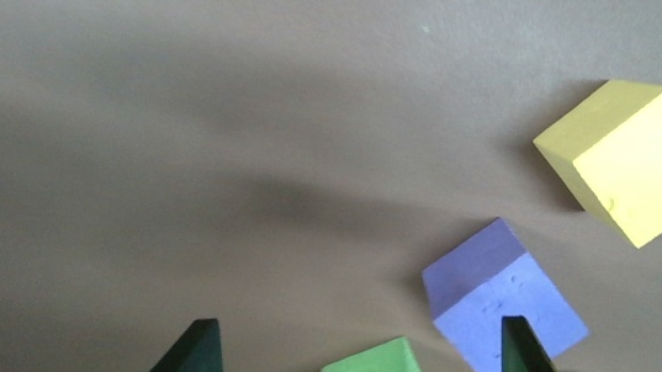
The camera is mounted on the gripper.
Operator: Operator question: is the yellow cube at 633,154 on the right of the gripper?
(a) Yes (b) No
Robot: a
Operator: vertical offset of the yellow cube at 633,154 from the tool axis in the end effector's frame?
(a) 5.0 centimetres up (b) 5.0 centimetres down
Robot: a
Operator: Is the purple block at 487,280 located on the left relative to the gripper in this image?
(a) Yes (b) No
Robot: b
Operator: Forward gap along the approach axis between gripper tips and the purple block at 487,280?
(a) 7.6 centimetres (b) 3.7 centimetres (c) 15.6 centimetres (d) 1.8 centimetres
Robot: a
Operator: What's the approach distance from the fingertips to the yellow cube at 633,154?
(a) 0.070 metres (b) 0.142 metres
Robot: a
